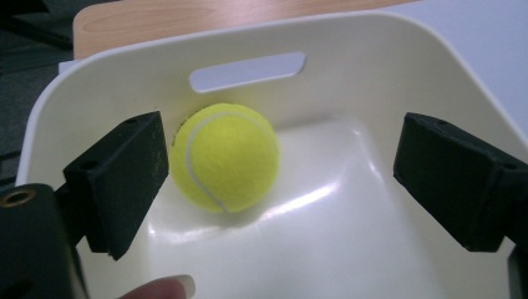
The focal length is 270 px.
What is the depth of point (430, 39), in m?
0.142
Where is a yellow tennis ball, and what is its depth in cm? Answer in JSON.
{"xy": [226, 157], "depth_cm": 14.1}
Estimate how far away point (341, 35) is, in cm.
15.5
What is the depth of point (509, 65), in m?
0.261
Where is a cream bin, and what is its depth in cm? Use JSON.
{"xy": [349, 75], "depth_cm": 18.3}
